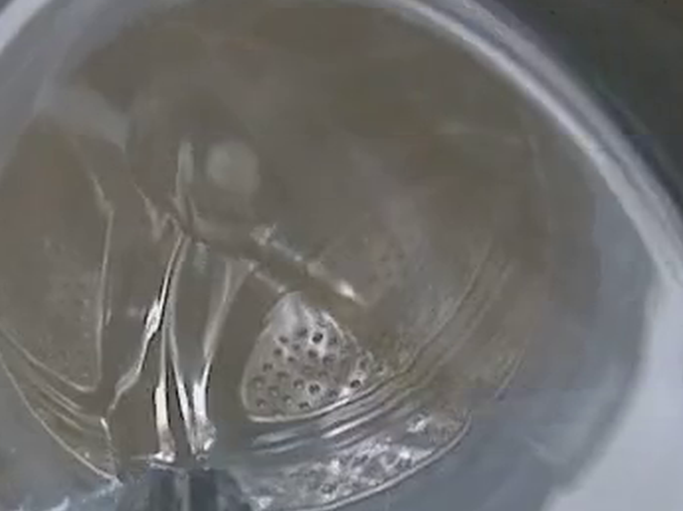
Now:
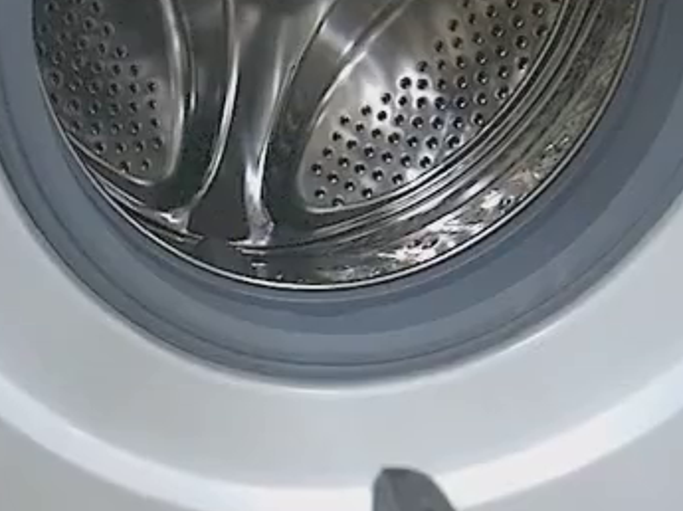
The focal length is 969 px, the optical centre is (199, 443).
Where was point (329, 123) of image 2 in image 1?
[270, 339]
